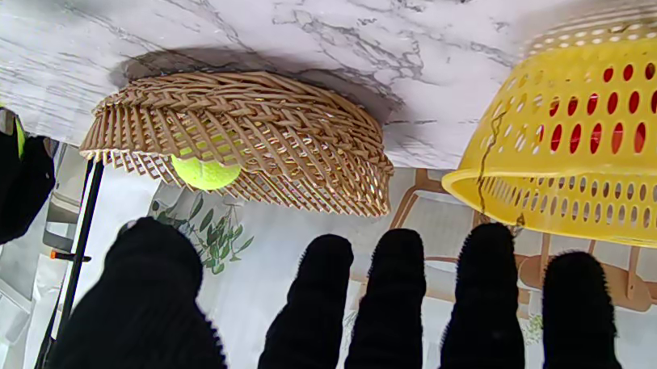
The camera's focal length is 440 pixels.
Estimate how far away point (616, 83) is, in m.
0.167
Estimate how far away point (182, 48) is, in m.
0.297
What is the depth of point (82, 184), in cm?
132.9
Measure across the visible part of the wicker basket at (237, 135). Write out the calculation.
True size ≈ 24.3 cm
Edges: (95, 109), (387, 157)
Size in the image = √((387 - 95)² + (157 - 109)²) = 296 px
